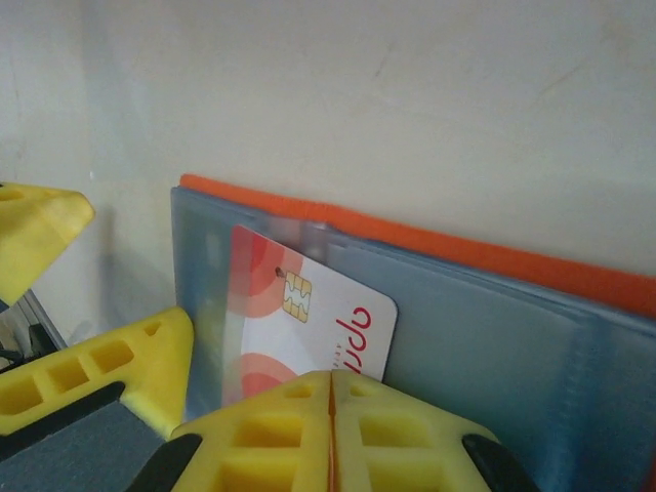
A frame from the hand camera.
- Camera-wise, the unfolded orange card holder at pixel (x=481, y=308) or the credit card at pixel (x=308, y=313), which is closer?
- The unfolded orange card holder
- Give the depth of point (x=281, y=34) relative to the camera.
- 101 mm
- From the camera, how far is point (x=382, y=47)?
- 82 mm
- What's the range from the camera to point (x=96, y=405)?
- 103 mm
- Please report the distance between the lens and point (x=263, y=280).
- 115 mm
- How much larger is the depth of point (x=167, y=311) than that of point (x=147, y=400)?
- 24 mm
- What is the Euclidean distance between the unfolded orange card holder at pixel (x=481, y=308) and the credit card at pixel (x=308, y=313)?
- 46 mm
